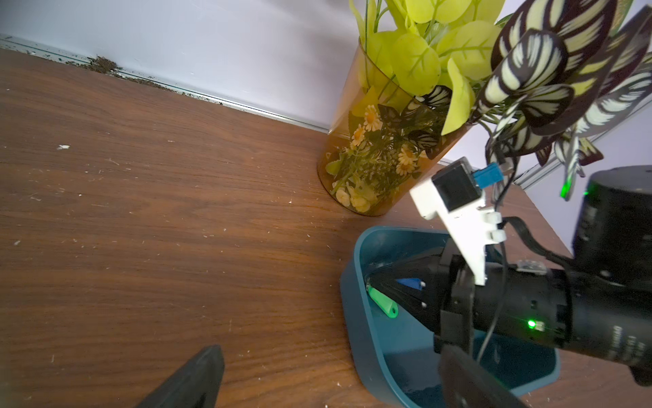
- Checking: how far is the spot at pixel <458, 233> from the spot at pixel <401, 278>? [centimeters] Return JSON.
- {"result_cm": 8.0}
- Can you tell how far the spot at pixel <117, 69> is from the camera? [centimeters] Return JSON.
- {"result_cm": 33.7}
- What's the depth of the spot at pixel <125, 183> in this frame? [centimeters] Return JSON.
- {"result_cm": 24.4}
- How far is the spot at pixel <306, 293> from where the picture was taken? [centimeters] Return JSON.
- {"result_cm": 25.1}
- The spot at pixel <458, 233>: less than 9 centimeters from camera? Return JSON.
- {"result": false}
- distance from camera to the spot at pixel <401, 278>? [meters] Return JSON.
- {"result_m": 0.234}
